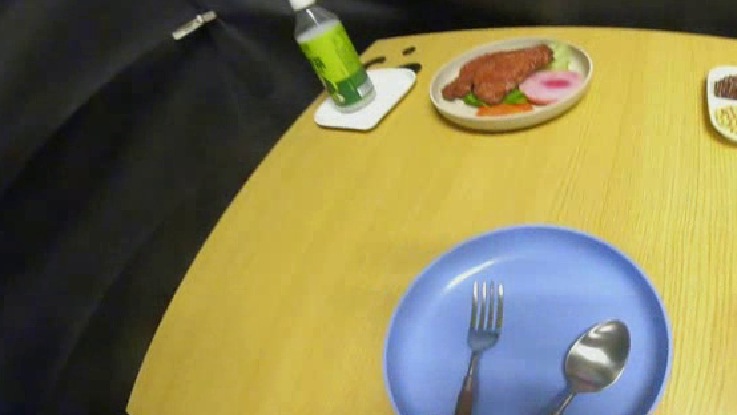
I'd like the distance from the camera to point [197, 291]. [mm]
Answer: 534
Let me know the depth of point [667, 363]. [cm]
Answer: 19.7
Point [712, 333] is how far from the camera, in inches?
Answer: 8.4
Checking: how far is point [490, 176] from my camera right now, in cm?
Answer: 42.1
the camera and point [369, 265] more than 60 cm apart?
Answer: no
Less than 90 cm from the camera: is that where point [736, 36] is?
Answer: yes
